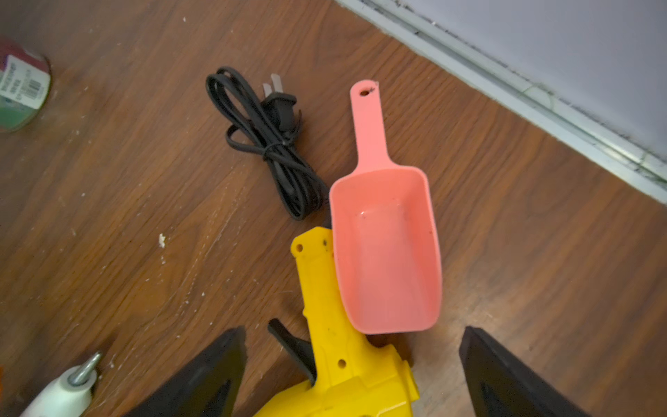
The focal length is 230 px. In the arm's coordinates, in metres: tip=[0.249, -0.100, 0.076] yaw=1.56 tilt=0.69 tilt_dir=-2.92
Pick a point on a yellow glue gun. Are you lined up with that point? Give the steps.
Yellow glue gun: at (324, 307)
Where the gripper would land if it went straight down: (365, 323)
Gap right in the image ≈ -0.023 m
Gap up in the image ≈ 0.007 m
Image right, in the arm's axes = (cos(yaw), sin(yaw)) = (cos(1.56), sin(1.56)) = (0.011, 1.000)
Image up, in the arm's axes = (-sin(yaw), cos(yaw)) = (-1.000, 0.011)
Move = gap right × image right + gap up × image up = -0.023 × (0.011, 1.000) + 0.007 × (-1.000, 0.011) = (-0.007, -0.023) m
New position = tip + move = (0.249, -0.100) + (-0.007, -0.023) = (0.242, -0.123) m
Distance to move = √((-0.007)² + (-0.023)²) = 0.024 m
Lined up (within 0.02 m)? 0.024 ≥ 0.02, so no
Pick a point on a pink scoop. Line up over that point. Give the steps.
Pink scoop: at (386, 253)
Where the gripper would land if it went straight down: (365, 323)
Gap right in the image ≈ 0.012 m
Gap up in the image ≈ 0.035 m
Image right, in the arm's axes = (cos(yaw), sin(yaw)) = (cos(1.56), sin(1.56)) = (0.011, 1.000)
Image up, in the arm's axes = (-sin(yaw), cos(yaw)) = (-1.000, 0.011)
Move = gap right × image right + gap up × image up = 0.012 × (0.011, 1.000) + 0.035 × (-1.000, 0.011) = (-0.035, 0.012) m
New position = tip + move = (0.249, -0.100) + (-0.035, 0.012) = (0.214, -0.088) m
Distance to move = √((-0.035)² + 0.012²) = 0.037 m
Already lined up (within 0.02 m)? 0.037 ≥ 0.02, so no
